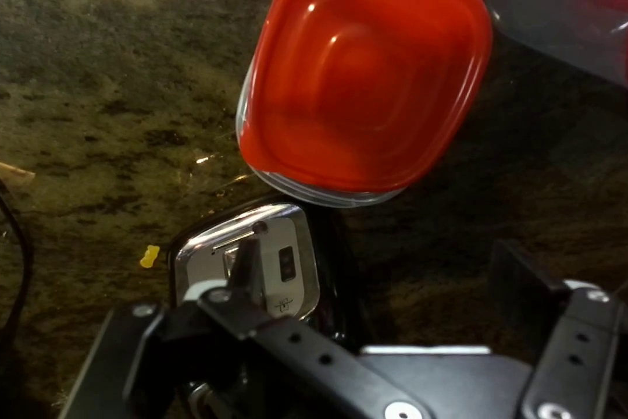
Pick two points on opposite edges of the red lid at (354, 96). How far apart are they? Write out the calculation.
Actual size ~ 15.5 cm
Edge pixels: (250, 96), (473, 96)
Size in the image = 473 - 250 = 223 px
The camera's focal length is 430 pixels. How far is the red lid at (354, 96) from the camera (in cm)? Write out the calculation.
Depth = focal length * actual size / size in the image = 430 * 15.5 / 223 = 29.9 cm
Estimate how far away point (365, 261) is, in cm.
51.5
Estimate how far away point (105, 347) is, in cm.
9.5
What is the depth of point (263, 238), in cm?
37.4
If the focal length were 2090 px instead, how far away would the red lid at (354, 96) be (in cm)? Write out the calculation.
Depth = focal length * actual size / size in the image = 2090 * 15.5 / 223 = 145.3 cm
